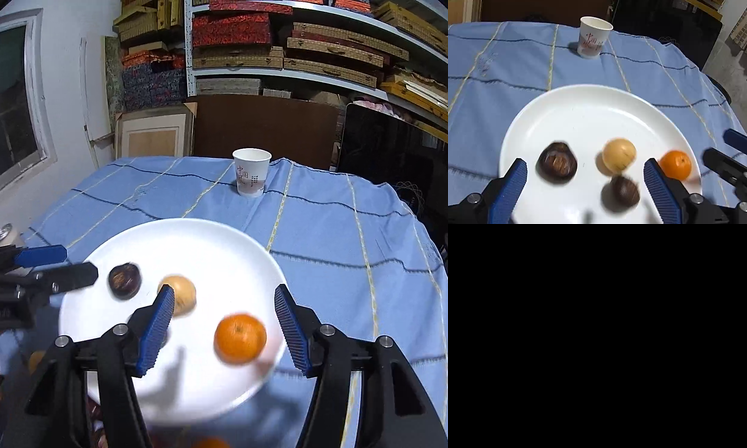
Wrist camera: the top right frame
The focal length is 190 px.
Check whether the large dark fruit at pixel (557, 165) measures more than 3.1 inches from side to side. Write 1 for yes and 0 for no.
0
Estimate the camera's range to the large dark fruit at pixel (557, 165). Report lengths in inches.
Roughly 7.4 inches
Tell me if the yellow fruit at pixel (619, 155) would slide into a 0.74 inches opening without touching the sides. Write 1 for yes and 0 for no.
0
